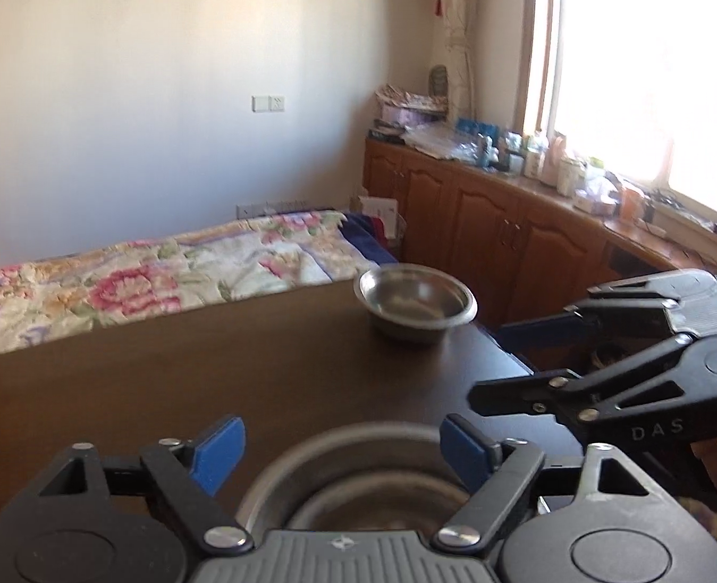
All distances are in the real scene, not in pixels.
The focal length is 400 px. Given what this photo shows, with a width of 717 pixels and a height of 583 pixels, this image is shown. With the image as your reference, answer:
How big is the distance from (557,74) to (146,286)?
196.7cm

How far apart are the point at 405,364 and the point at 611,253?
41.18 inches

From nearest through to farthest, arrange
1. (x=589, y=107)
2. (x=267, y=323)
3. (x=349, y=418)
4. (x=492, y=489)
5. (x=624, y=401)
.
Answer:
(x=492, y=489)
(x=624, y=401)
(x=349, y=418)
(x=267, y=323)
(x=589, y=107)

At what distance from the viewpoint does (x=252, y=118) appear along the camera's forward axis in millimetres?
1852

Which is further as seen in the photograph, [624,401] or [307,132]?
[307,132]

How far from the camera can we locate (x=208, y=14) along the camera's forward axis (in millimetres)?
1479

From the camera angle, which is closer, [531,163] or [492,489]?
[492,489]

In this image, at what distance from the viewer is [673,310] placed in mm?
154

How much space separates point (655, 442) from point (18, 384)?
0.486 m

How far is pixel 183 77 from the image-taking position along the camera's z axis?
1582mm

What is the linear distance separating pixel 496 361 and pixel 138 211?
192.1 centimetres

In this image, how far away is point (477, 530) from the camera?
0.059 metres

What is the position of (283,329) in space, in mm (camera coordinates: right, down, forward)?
(-79, 39, 412)

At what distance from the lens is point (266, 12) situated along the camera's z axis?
5.263 feet

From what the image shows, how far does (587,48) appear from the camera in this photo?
1.377 metres

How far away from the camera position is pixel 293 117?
76.70 inches

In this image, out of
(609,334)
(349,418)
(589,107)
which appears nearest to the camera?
(609,334)

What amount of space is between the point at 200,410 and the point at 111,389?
0.095 metres

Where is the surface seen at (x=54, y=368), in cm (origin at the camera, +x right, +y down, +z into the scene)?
(-31.2, 7.0, 31.4)

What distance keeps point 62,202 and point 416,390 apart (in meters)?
1.990

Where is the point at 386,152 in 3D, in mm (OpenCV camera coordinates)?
(151, -753, 2054)

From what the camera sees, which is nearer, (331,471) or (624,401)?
(624,401)

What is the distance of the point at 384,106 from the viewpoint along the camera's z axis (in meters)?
2.015
